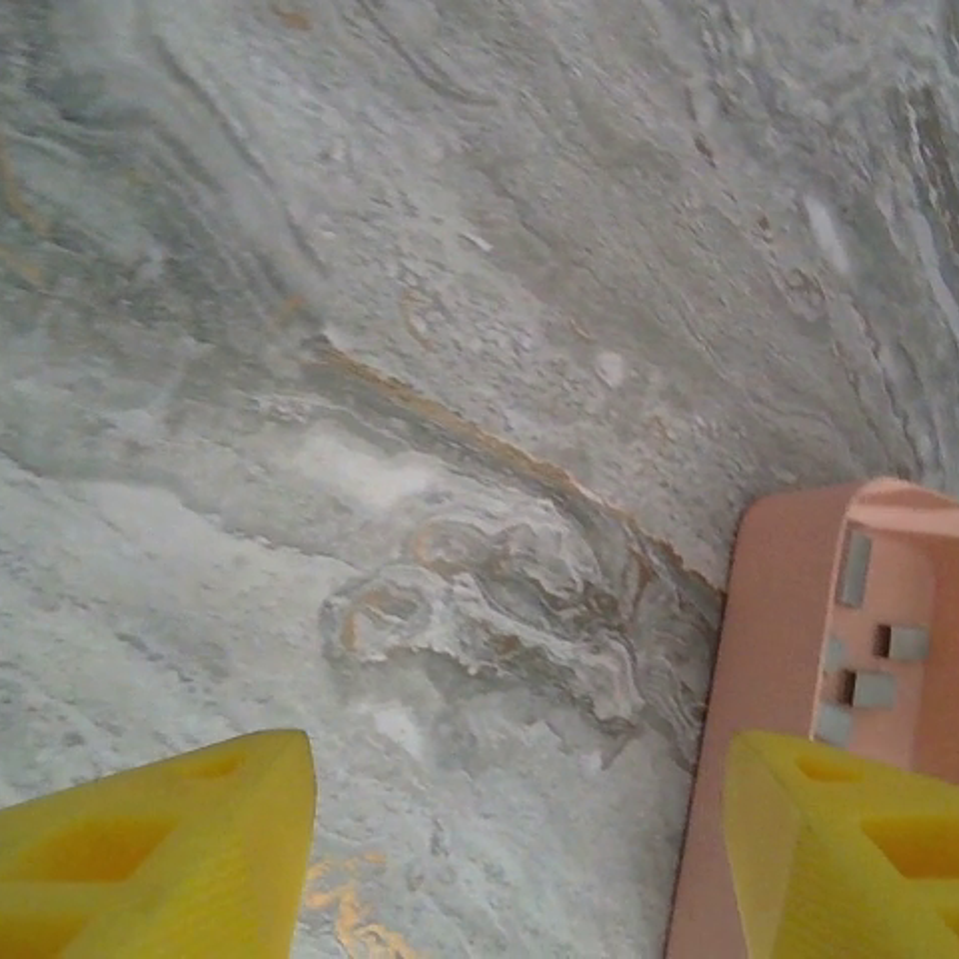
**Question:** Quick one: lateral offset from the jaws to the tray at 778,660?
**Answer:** 8 centimeters right.

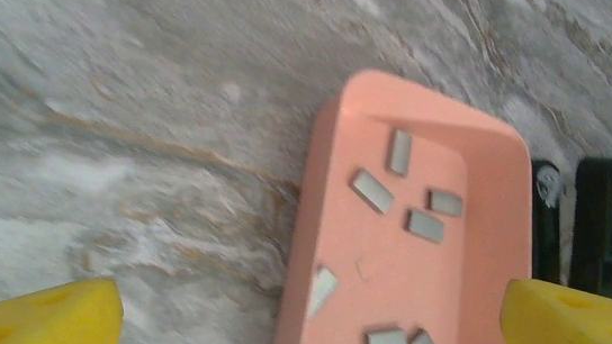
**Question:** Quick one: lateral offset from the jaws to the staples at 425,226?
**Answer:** 7 centimeters right.

